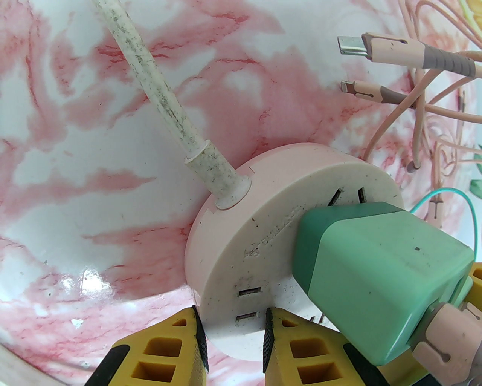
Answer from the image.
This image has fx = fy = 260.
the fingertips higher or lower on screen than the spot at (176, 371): Higher
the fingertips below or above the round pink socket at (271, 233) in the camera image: Below
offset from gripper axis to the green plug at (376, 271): Right 1 inch and up 2 inches
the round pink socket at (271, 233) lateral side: Right
